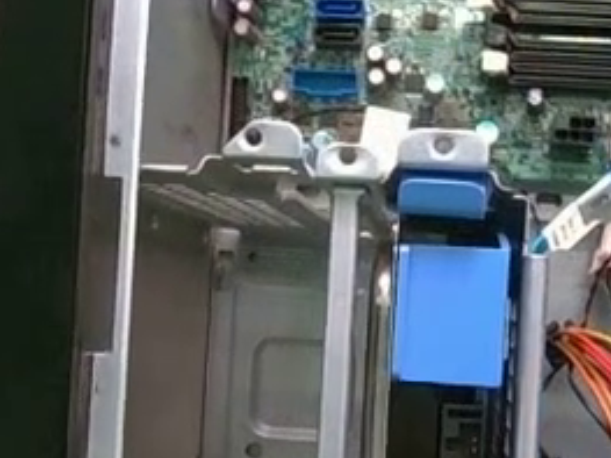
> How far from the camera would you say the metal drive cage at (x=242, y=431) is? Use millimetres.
Maybe 330 mm.
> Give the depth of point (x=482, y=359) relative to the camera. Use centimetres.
Point (x=482, y=359) sits about 17.0 cm away.
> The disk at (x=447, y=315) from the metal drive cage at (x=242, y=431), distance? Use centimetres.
17.5 cm
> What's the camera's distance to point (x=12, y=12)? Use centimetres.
Maybe 17.1 cm.
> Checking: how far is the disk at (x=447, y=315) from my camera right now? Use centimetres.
It's about 17.1 cm away.
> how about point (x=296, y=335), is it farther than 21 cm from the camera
Yes.
